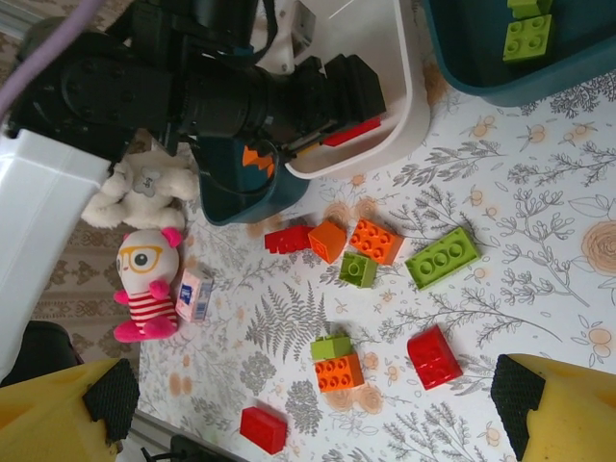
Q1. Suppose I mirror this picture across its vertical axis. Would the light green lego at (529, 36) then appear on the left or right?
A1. Left.

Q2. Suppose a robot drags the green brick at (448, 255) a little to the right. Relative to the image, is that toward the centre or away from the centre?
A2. Away from the centre.

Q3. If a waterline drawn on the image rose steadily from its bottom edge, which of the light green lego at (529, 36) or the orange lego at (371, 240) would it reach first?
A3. The orange lego.

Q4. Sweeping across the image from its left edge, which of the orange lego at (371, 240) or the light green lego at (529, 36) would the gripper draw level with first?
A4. The orange lego.

